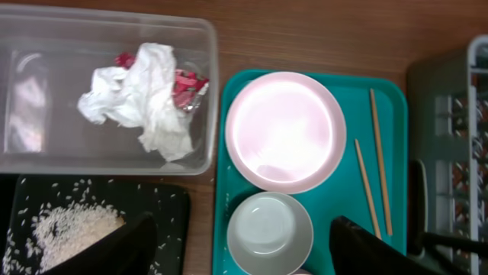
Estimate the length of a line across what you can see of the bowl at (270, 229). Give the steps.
Actual size ~ 12.1 cm
Edges: (227, 233), (313, 233)
Apparent size = 313 - 227 = 86 px
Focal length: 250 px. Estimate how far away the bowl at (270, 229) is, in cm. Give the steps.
Depth = focal length * actual size / apparent size = 250 * 12.1 / 86 = 35.2 cm
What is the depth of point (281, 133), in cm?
39.4
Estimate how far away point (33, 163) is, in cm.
35.5
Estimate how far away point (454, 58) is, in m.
0.34
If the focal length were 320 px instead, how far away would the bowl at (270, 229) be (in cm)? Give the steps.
Depth = focal length * actual size / apparent size = 320 * 12.1 / 86 = 45.0 cm
